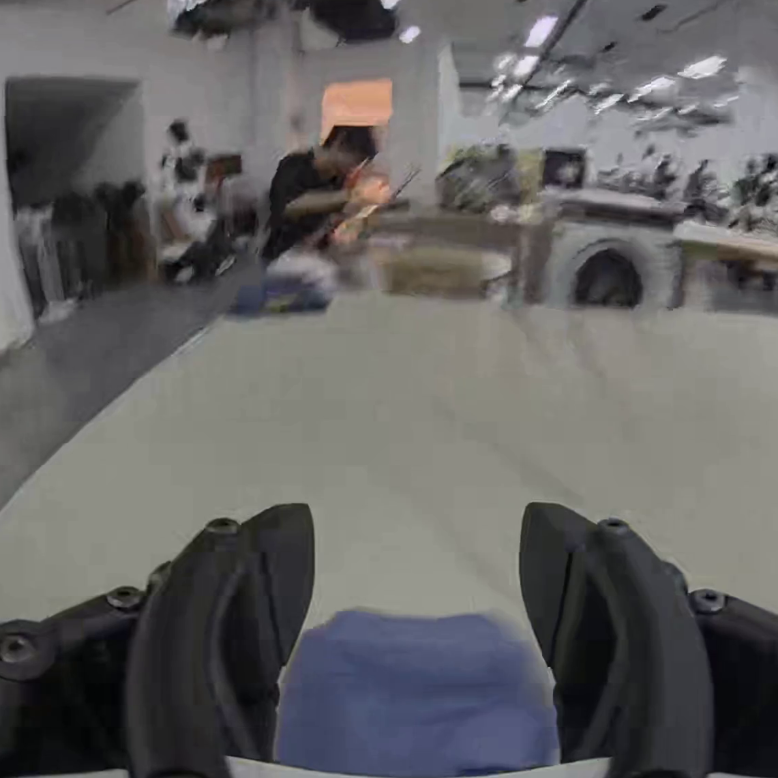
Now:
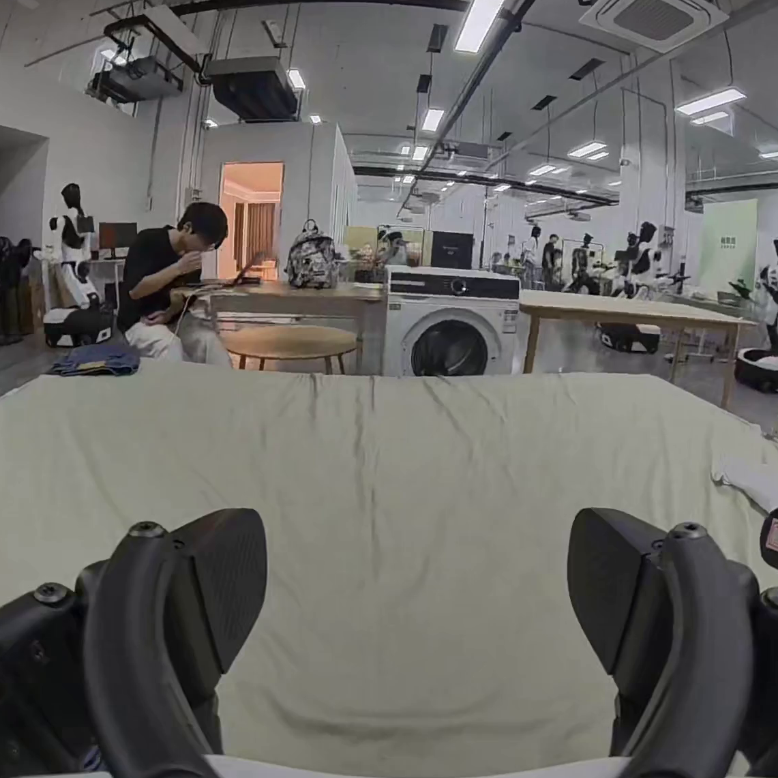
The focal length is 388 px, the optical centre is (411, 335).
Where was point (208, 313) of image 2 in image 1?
[359, 238]
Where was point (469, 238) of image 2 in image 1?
[581, 157]
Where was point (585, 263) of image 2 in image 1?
[701, 188]
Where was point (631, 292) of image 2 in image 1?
[749, 224]
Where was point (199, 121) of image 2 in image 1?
[296, 46]
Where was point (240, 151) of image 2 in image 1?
[342, 73]
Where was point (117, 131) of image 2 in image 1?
[211, 66]
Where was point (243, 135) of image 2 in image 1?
[345, 56]
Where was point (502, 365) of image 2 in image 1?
[656, 299]
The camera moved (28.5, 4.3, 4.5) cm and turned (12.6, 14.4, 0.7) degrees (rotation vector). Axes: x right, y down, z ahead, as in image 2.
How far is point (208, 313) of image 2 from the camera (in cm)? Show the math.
Match in image 1: (359, 238)
Lens distortion: too large to triangulate
Depth ≈ 172.5 cm
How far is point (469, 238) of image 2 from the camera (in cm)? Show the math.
Match in image 1: (581, 157)
Lens distortion: too large to triangulate
Depth ≈ 844.7 cm
